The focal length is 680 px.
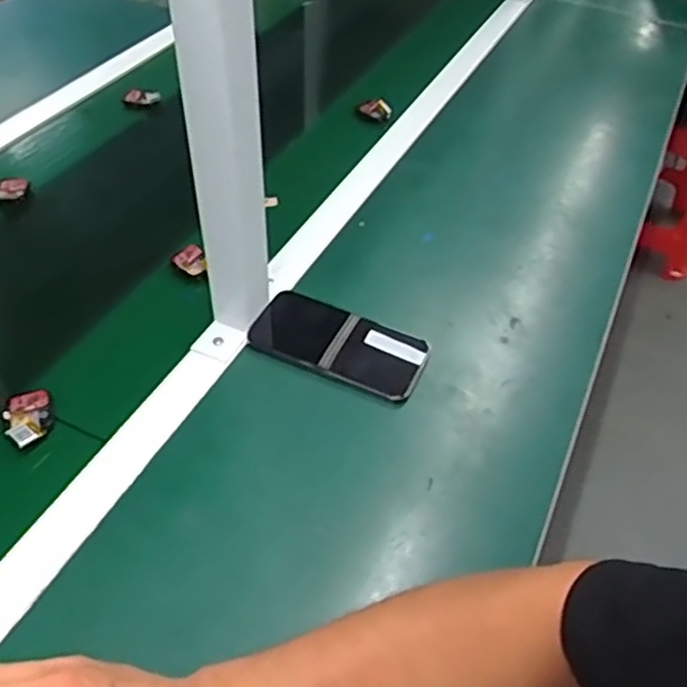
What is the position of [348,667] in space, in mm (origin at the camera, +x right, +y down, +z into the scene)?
(3, 177, 373)

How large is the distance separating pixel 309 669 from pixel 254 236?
12.96 inches

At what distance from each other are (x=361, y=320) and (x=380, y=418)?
0.368 feet

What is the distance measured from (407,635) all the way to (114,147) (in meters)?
0.695

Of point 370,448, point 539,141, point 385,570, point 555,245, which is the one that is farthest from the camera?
point 539,141

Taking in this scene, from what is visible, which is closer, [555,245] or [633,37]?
[555,245]

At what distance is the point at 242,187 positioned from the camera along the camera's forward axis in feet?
1.710

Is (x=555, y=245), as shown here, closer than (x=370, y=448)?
No

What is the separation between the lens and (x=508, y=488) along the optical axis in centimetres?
55.2

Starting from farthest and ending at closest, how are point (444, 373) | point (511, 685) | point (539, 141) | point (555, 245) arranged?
point (539, 141), point (555, 245), point (444, 373), point (511, 685)

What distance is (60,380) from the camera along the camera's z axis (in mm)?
718

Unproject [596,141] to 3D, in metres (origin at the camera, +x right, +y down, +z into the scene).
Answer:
(0.306, -0.244, 0.828)

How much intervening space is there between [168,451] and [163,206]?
45.5 cm

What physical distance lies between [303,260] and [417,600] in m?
0.933

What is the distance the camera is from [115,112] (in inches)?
35.45

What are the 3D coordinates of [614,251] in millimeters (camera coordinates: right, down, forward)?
(282, -96, 712)

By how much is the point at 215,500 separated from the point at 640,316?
3.797ft

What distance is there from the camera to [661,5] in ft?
3.505

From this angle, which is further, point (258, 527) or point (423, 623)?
point (258, 527)

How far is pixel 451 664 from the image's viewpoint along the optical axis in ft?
1.237

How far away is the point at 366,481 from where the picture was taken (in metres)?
0.532

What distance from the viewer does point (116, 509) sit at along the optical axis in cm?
50.3

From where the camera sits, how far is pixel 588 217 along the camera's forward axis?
2.464ft
